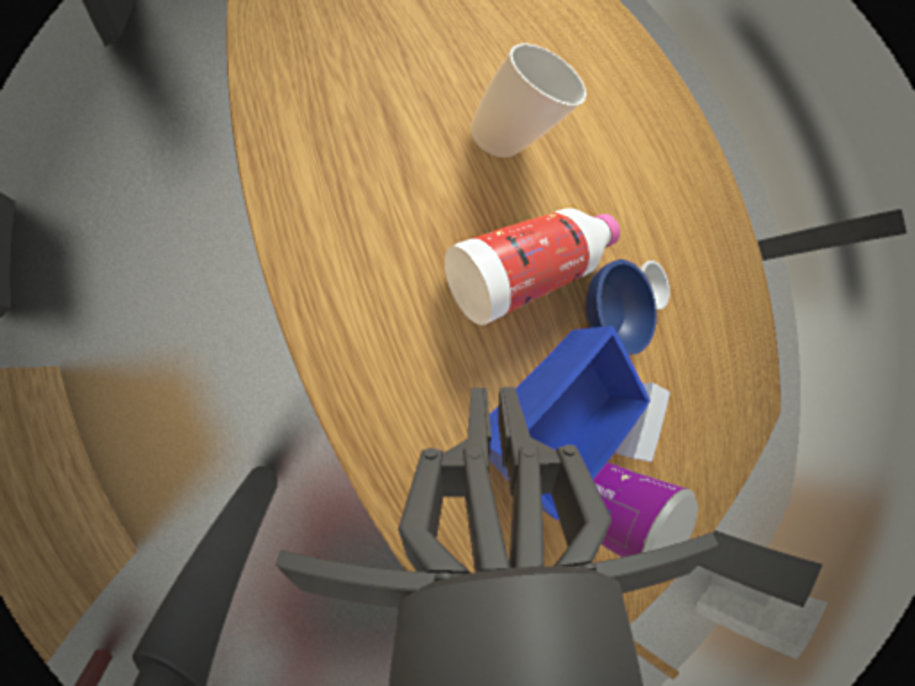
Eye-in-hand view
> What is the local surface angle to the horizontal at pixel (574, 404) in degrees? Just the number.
0
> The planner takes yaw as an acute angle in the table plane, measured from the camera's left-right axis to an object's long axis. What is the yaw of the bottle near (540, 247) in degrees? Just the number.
26
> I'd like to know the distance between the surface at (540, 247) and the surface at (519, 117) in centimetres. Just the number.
11
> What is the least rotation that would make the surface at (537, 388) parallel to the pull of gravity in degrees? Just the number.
0
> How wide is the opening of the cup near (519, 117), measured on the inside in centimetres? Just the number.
6
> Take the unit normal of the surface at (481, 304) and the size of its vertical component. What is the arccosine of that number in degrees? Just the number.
89
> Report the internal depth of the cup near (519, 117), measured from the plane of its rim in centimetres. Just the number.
9
